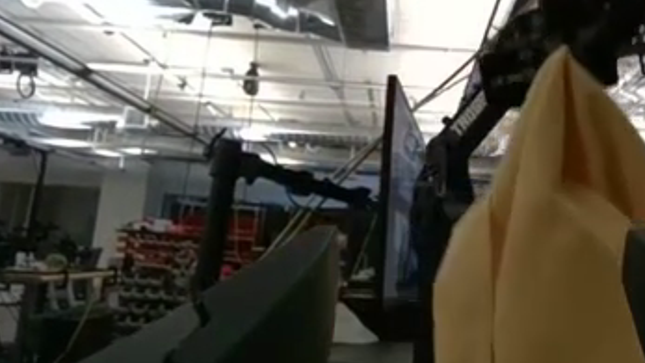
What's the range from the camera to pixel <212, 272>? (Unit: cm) 113.5
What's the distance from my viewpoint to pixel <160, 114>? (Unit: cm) 576.6
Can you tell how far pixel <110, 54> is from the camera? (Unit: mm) 5394
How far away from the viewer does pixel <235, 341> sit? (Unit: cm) 6.8
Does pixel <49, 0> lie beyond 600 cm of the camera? no
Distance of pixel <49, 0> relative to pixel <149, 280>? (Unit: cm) 205.5
